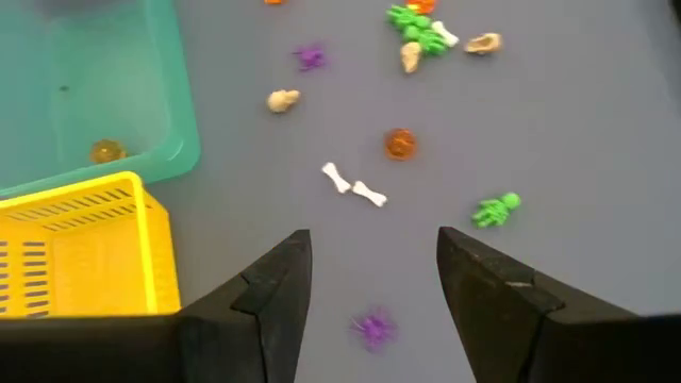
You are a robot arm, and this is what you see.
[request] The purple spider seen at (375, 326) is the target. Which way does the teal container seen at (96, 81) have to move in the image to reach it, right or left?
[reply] right
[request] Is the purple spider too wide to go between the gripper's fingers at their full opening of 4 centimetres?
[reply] no
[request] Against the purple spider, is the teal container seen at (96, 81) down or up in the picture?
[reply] up
